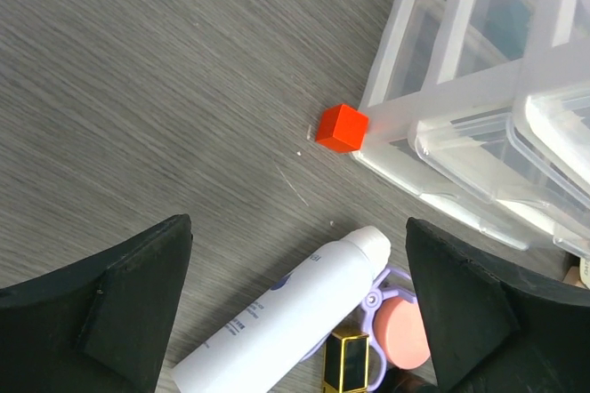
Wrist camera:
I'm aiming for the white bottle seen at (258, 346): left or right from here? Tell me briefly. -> Going by the photo, left.
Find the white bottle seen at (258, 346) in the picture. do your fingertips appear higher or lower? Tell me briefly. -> The fingertips are higher in the picture.
